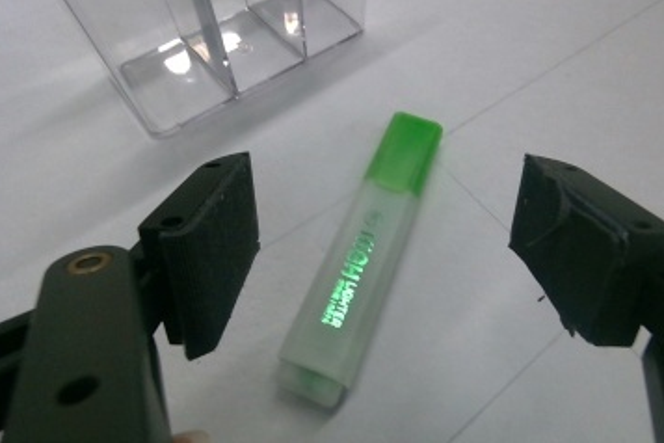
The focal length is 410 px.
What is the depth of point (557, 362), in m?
0.141
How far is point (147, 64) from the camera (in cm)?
20.6
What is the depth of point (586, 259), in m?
0.082
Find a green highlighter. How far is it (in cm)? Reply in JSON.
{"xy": [365, 263], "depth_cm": 14.3}
